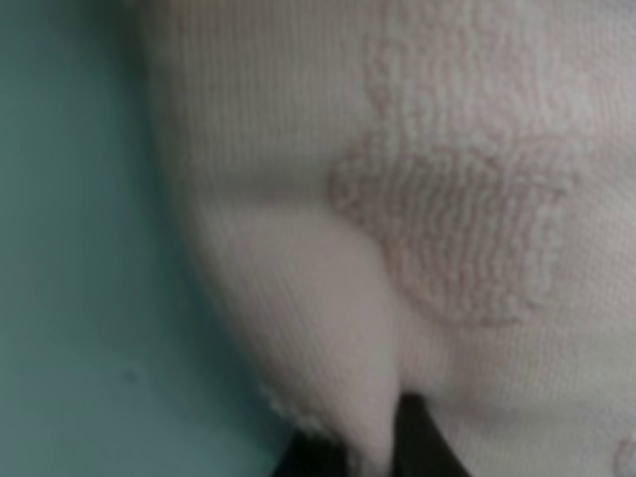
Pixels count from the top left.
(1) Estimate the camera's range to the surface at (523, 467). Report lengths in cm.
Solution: about 11.4 centimetres
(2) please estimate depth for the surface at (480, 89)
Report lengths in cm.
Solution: about 9.5 centimetres
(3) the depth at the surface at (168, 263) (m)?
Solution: about 0.110 metres
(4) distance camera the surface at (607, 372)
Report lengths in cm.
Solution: about 10.8 centimetres
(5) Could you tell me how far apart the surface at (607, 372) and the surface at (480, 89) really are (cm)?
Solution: about 4.5 centimetres
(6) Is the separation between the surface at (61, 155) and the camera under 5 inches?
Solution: yes
